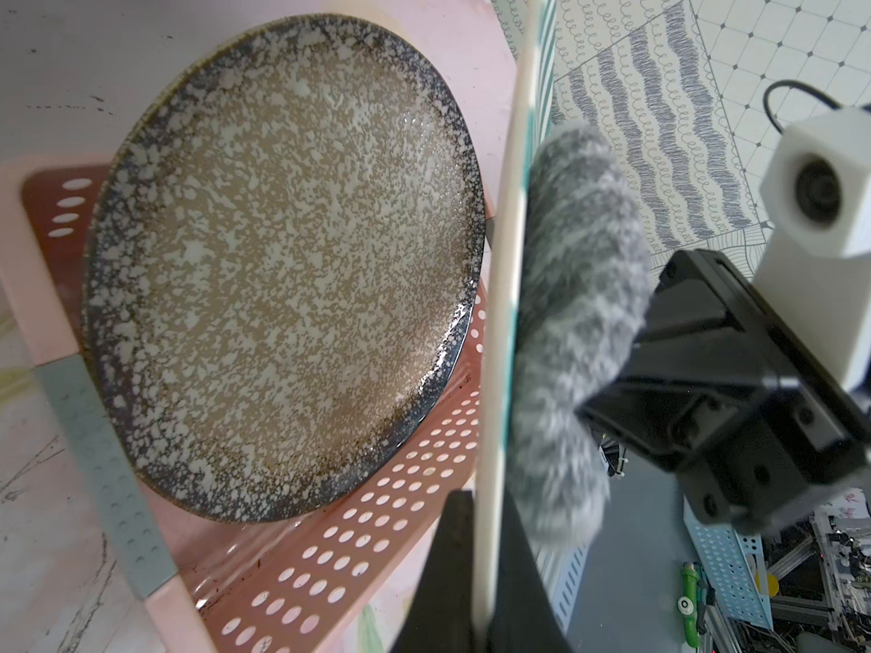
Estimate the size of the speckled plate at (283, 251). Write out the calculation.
Physical size ≈ 23.8 cm
Edge pixels: (231, 520), (332, 15)
Size in pixels = √((332 − 231)² + (520 − 15)²) = 515 px
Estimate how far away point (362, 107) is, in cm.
23.8
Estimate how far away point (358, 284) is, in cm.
26.0
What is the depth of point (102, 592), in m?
0.181
